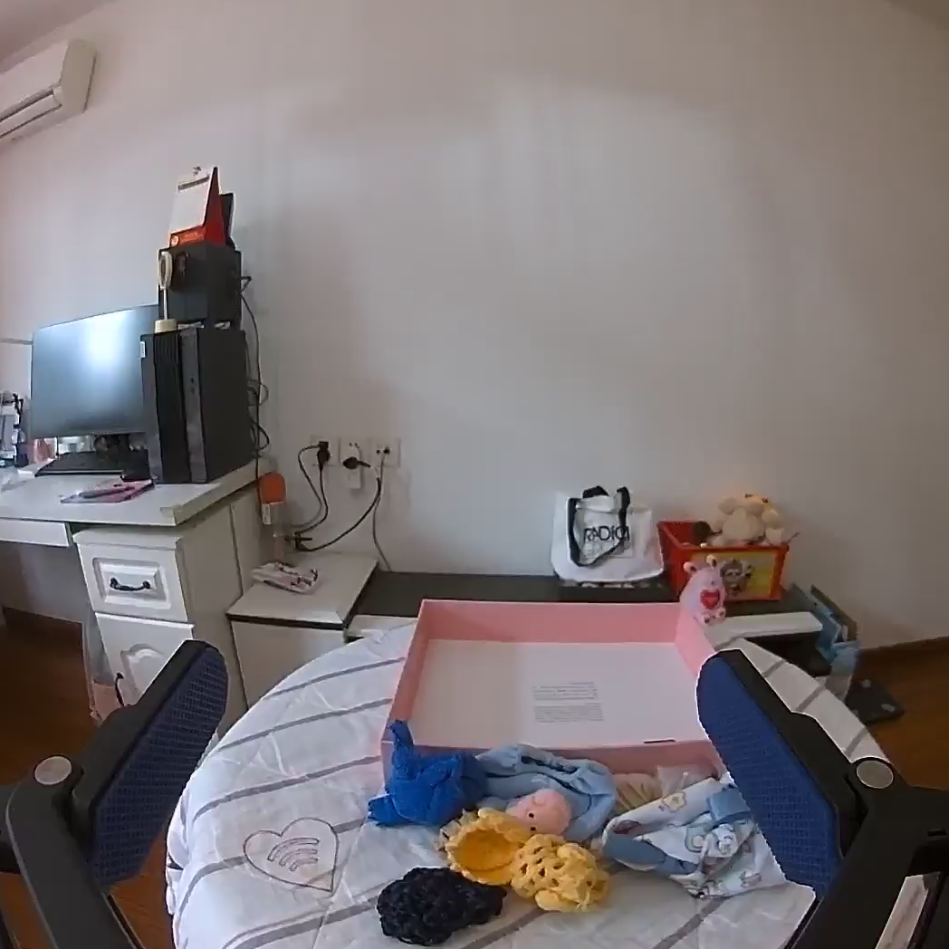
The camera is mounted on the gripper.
The tote bag located at (x=605, y=541) is roughly 12.2 inches across.
Comparing how far the tote bag located at (x=605, y=541) and the light blue cloth located at (x=681, y=822) are from the camera, the farther is the tote bag.
The small pink toy located at (x=540, y=810) sits 12.8 inches from the camera.
The distance separating the small pink toy located at (x=540, y=810) and the tote bag located at (x=605, y=541) is roughly 52.9 inches.
